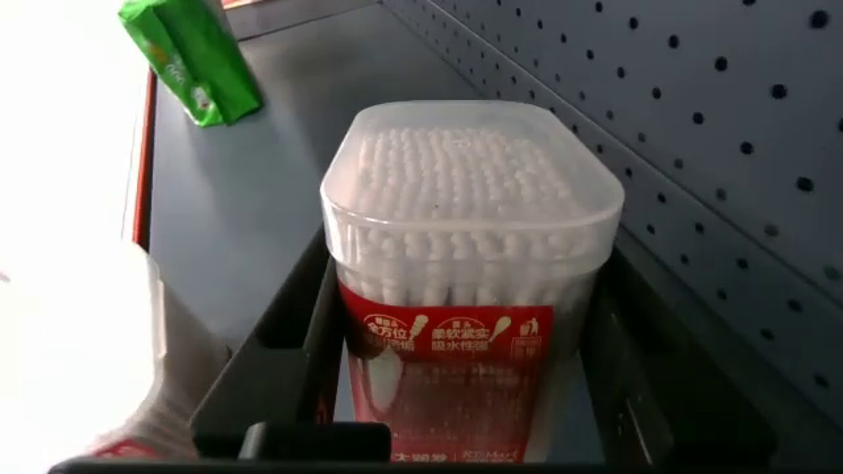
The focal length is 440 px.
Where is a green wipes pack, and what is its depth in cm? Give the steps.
Position in the image: (179, 33)
Endpoints: (158, 77), (227, 30)
Apparent size = √((227 − 158)² + (77 − 30)²) = 83 px
True size ≈ 7.1 cm
Distance = focal length × true size ÷ apparent size = 440 × 7.1 ÷ 83 = 37.6 cm
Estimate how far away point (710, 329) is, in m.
0.220
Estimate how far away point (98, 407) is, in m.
0.144
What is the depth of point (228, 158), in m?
0.375
